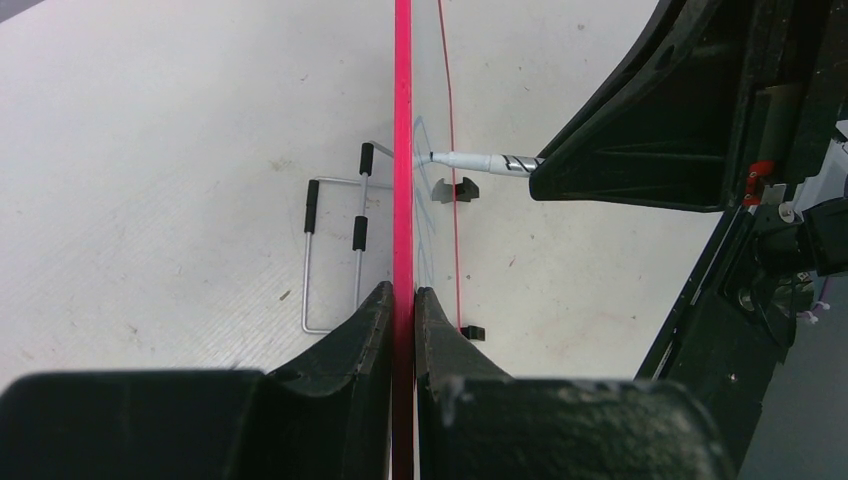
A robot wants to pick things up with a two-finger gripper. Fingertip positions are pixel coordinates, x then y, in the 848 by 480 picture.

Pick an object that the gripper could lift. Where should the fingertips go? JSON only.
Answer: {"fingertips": [[443, 190], [486, 192]]}

